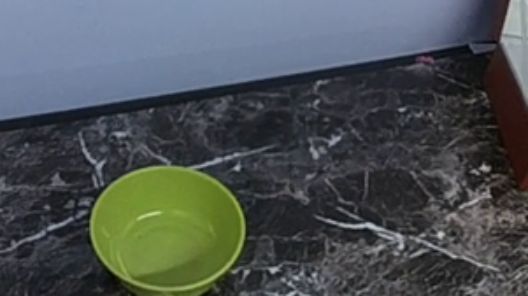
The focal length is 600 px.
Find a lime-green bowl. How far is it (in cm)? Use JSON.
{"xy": [167, 223], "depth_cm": 46.4}
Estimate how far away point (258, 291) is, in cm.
44.4
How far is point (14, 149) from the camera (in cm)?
51.8
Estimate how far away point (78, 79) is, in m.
0.57
